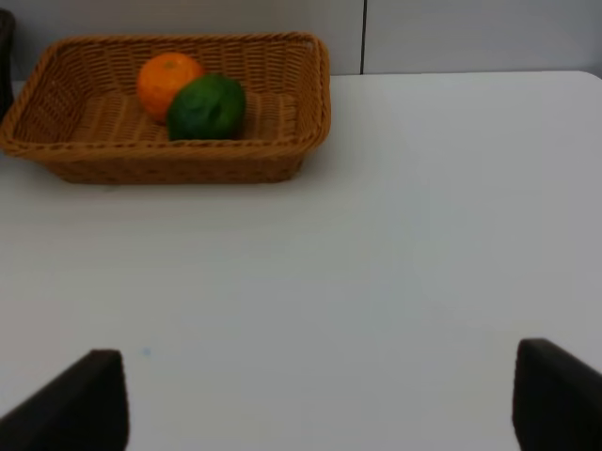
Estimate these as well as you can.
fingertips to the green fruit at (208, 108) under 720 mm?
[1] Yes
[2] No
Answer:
1
